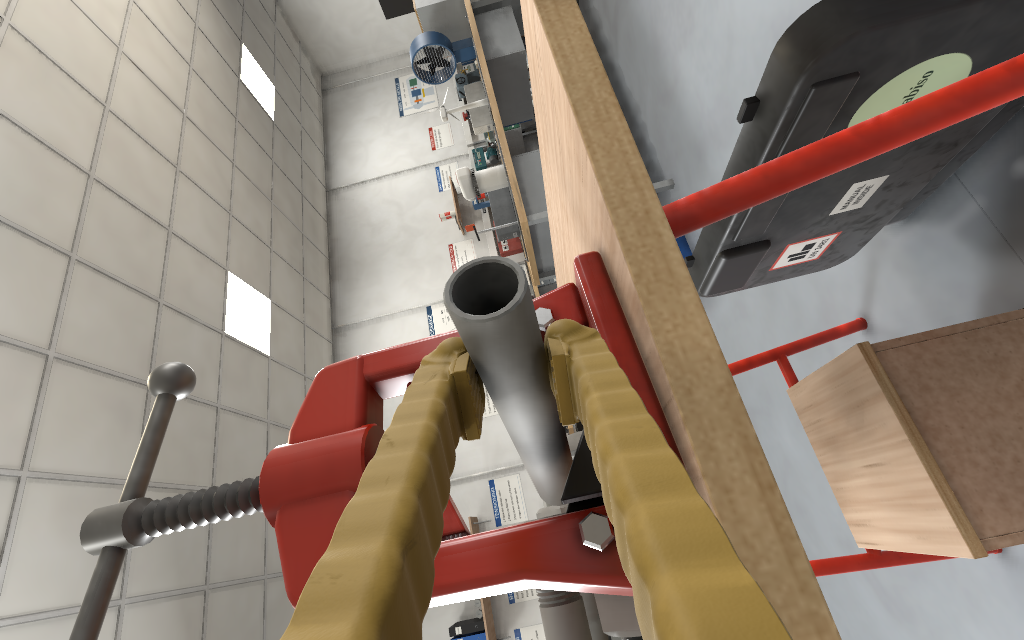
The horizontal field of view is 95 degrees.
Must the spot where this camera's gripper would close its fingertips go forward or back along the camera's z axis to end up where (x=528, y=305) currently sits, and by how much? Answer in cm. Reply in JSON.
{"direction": "back", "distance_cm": 4.9}

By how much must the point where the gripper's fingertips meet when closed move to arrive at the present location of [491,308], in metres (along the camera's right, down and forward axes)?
(-0.011, -0.031, -0.018)

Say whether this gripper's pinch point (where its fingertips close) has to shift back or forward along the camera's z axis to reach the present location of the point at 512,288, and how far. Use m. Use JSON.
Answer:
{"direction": "back", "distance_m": 0.032}

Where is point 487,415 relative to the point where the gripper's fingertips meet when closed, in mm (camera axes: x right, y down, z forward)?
(-263, 996, 4786)

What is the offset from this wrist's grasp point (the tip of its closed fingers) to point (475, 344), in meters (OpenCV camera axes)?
(-0.016, -0.015, -0.044)

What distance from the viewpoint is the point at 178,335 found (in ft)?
10.76

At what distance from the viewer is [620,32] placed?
278.9 cm

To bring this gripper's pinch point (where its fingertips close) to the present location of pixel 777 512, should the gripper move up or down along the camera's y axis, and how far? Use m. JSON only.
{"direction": "down", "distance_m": 0.055}

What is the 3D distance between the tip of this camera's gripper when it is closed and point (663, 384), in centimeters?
7.5

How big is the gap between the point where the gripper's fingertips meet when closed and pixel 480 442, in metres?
4.87

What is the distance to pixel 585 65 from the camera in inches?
12.37

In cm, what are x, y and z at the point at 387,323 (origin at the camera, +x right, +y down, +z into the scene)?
(-149.6, 4.2, 564.1)

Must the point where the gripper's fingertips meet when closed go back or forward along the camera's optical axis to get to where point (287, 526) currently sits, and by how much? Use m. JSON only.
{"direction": "forward", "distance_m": 0.030}

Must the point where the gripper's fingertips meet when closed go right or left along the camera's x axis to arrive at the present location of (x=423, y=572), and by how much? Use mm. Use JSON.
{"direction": "left", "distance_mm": 22}

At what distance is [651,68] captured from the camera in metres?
2.44

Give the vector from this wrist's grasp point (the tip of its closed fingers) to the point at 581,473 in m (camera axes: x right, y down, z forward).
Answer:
(0.036, 0.057, 0.018)

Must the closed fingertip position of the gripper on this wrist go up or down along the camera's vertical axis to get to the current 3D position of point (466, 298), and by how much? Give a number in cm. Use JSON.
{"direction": "up", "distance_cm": 3.4}

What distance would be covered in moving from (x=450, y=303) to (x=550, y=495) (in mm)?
222
